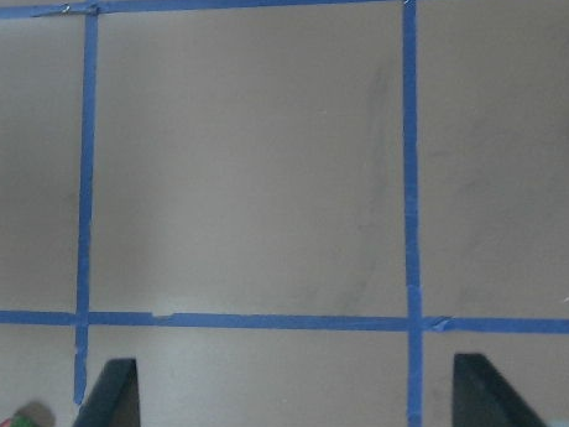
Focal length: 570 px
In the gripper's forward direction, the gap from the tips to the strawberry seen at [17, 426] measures 23.8 cm.
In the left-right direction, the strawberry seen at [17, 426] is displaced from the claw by 18.2 cm to the left.
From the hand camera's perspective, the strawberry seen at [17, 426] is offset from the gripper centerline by 15.5 cm down.
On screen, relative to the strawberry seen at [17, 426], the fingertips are higher.
